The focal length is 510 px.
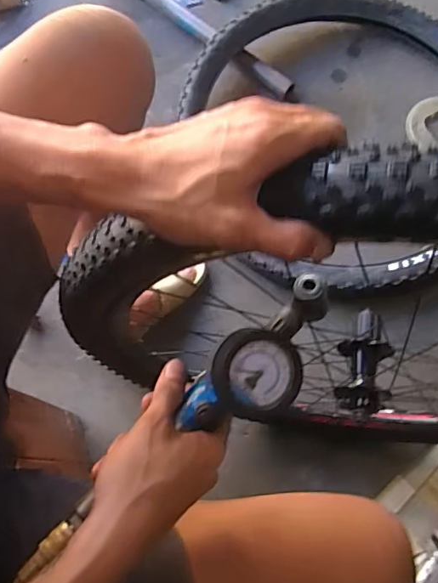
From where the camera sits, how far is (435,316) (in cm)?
99.4

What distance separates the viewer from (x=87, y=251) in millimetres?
415

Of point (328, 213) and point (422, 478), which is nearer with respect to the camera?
point (328, 213)

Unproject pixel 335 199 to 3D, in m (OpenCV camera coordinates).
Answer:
(0.066, -0.051, 0.291)

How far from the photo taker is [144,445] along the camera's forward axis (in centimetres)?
32.7

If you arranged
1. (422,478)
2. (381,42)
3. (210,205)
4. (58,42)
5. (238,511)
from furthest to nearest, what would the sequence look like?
(381,42) → (422,478) → (58,42) → (238,511) → (210,205)

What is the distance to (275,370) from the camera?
35.2cm

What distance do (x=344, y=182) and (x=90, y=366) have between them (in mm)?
779

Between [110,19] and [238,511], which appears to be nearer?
[238,511]

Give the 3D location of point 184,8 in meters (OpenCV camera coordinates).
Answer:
(-0.078, -0.659, 1.274)

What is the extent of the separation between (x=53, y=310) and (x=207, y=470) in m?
0.716

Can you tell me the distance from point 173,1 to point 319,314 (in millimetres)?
1093

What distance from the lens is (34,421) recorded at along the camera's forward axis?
2.273 ft

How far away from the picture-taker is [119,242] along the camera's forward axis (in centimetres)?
38.1

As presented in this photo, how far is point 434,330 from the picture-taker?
0.990 meters

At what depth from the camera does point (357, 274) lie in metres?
0.957

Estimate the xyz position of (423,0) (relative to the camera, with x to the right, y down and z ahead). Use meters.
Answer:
(0.448, -0.631, 1.177)

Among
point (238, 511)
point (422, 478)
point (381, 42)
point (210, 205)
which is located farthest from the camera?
point (381, 42)

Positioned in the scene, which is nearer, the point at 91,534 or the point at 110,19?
the point at 91,534

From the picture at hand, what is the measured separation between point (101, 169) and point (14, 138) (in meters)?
0.051

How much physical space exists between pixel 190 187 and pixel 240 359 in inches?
4.86

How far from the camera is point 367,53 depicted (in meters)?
1.217

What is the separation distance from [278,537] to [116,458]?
18.3 cm
